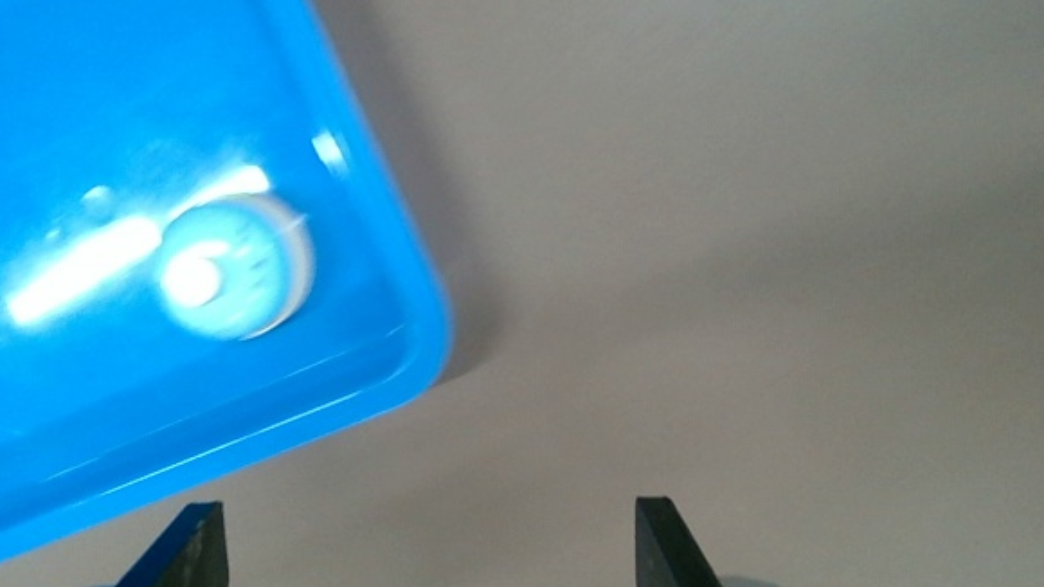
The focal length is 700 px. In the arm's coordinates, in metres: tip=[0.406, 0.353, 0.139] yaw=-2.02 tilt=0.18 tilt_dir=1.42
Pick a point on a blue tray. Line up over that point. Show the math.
Blue tray: pixel (117, 74)
Spot straight below the gripper: (502, 339)
Gap right in the image ≈ -0.169 m
Gap up in the image ≈ 0.117 m
Image right, in the arm's axes = (cos(yaw), sin(yaw)) = (cos(-2.02), sin(-2.02)) = (-0.434, -0.901)
Image up, in the arm's axes = (-sin(yaw), cos(yaw)) = (0.901, -0.434)
Move = gap right × image right + gap up × image up = -0.169 × (-0.434, -0.901) + 0.117 × (0.901, -0.434) = (0.179, 0.101) m
Goal = tip + move = (0.406, 0.353) + (0.179, 0.101) = (0.585, 0.454) m
Length of the move = √(0.179² + 0.101²) = 0.206 m
Already lined up (within 0.02 m)? 0.206 ≥ 0.02, so no
